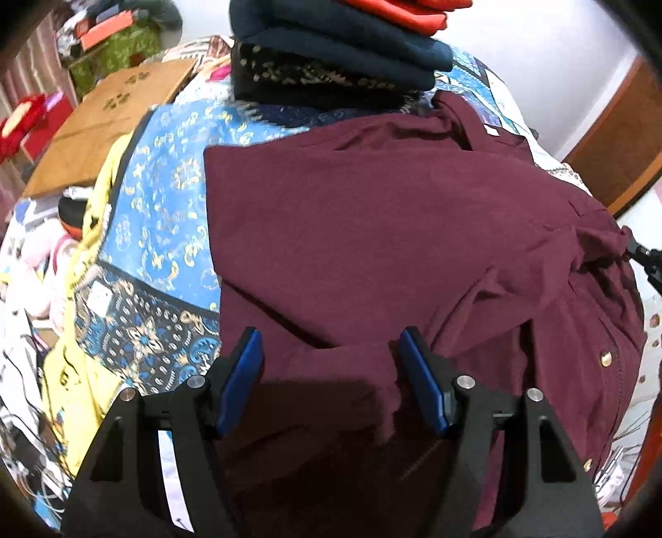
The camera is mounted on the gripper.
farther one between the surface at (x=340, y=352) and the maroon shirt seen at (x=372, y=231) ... maroon shirt seen at (x=372, y=231)
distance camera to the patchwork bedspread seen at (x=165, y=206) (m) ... 0.18
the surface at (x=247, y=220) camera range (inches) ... 7
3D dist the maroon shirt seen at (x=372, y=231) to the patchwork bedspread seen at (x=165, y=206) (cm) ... 17
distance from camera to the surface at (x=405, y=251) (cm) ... 16
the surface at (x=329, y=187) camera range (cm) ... 18
